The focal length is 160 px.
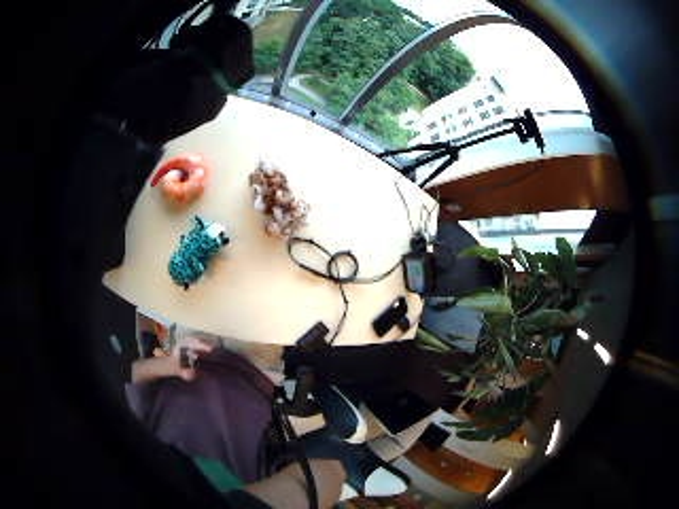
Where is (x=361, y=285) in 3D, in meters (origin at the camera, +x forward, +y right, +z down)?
(0.434, 0.047, 0.111)

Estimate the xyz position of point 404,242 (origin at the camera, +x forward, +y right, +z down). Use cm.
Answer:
(49.7, 19.2, -0.8)

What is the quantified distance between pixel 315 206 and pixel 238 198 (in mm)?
177

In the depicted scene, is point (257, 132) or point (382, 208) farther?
point (382, 208)

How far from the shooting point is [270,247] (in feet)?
1.093

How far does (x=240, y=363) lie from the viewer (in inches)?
13.59

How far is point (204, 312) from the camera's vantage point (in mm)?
258

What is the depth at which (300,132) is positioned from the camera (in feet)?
1.172

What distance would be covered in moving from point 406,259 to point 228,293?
48.3 centimetres

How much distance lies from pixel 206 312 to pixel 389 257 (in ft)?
1.624

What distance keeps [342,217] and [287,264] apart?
0.179 metres

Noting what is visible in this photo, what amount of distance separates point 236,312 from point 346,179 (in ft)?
1.397

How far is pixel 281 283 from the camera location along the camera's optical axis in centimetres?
34.1

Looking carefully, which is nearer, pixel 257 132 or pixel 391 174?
pixel 257 132

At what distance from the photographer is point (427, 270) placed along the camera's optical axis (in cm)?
42.7

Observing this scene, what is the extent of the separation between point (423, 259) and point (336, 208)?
27.8 cm

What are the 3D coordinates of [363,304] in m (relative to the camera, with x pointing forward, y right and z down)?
(0.436, 0.055, 0.168)

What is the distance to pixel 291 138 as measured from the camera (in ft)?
1.144

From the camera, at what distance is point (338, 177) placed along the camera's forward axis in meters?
0.404

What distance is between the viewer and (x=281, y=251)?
0.344m
